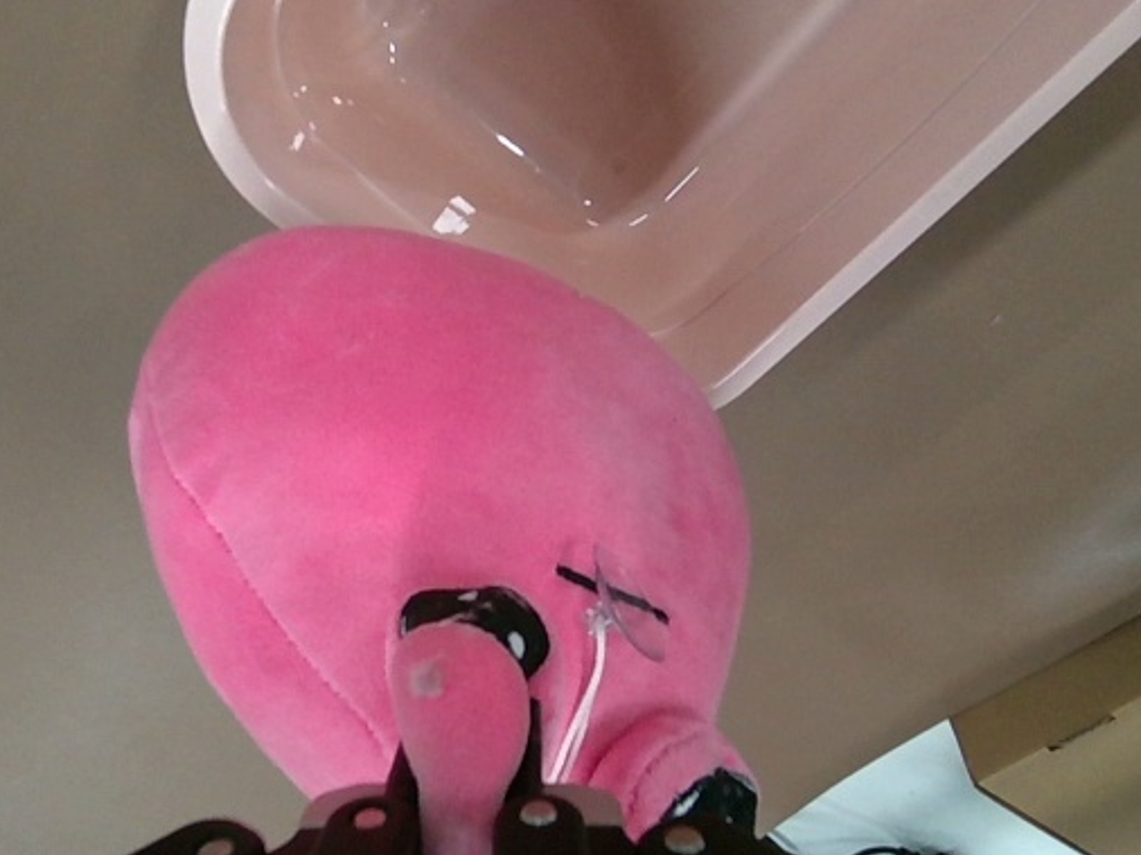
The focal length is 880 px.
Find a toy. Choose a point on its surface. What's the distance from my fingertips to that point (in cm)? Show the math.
Where the fingertips would meet: pixel (475, 745), depth: about 16.4 cm
Toy: pixel (440, 492), depth: about 16.9 cm
Forward = object depth - fingertip depth = 16.9 - 16.4 = 0.5 cm
Right of the fingertips: about -0.7 cm
Down from the fingertips: about -4.7 cm
Distance = sqrt(forward^2 + right^2 + down^2) = sqrt(0.5^2 + (-0.7)^2 + (-4.7)^2) = 4.8 cm
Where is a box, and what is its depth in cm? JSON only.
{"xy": [1117, 750], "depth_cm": 60.6}
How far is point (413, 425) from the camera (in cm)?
17.7
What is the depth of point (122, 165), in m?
0.436
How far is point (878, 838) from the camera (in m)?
0.778
